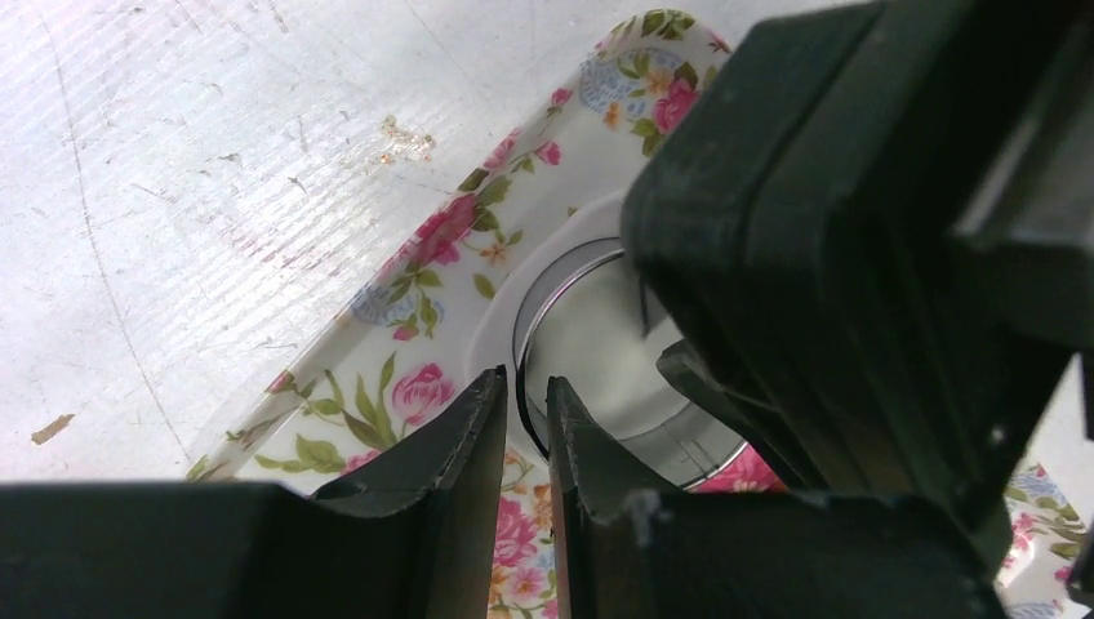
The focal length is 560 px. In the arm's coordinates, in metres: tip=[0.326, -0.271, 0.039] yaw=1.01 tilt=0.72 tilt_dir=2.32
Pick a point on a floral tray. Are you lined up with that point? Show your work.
Floral tray: at (374, 379)
Spot straight below the gripper: (511, 357)
Offset right in the image ≈ -0.041 m
Offset up in the image ≈ -0.006 m
Image right, in the arm's axes = (cos(yaw), sin(yaw)) = (cos(1.01), sin(1.01)) = (0.532, 0.847)
Image up, in the arm's axes = (-sin(yaw), cos(yaw)) = (-0.847, 0.532)
Move = offset right × image right + offset up × image up = -0.041 × (0.532, 0.847) + (-0.006) × (-0.847, 0.532) = (-0.017, -0.038) m
New position = tip + move = (0.326, -0.271) + (-0.017, -0.038) = (0.309, -0.309) m
Distance to move = √((-0.017)² + (-0.038)²) = 0.042 m
Lined up (within 0.02 m)? 0.042 ≥ 0.02, so no
